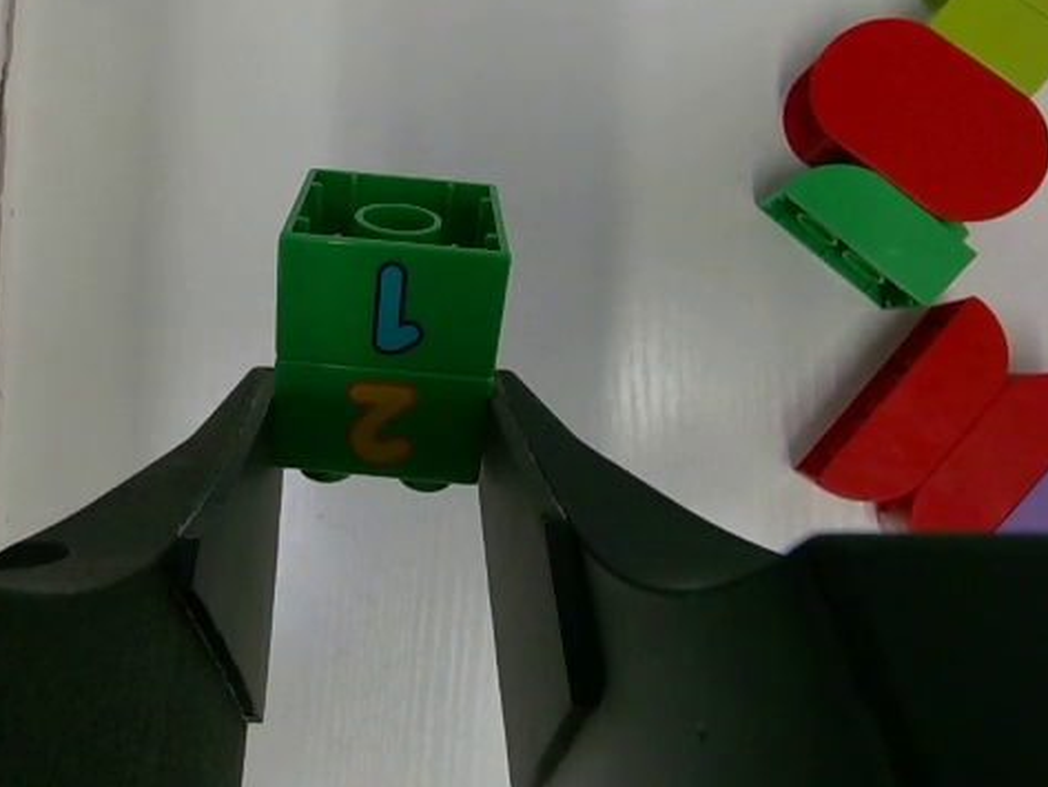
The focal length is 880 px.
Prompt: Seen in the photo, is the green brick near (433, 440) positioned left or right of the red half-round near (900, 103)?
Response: left

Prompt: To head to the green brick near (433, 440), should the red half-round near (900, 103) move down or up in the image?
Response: down

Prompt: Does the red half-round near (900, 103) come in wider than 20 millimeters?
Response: yep

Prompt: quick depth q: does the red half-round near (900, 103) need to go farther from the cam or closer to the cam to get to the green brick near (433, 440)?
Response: closer

